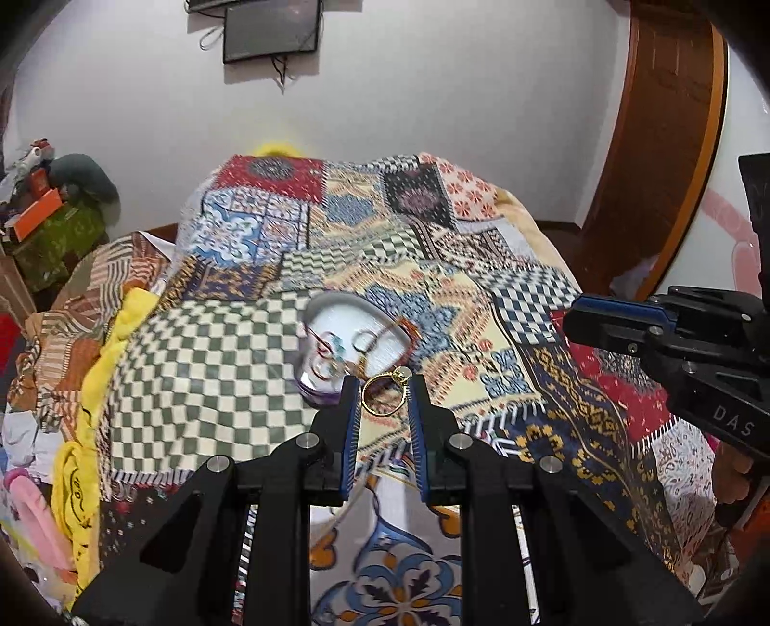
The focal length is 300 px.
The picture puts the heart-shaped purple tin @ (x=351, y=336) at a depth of ten inches.
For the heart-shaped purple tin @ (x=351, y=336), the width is four inches.
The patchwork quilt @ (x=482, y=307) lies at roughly eleven inches from the camera.
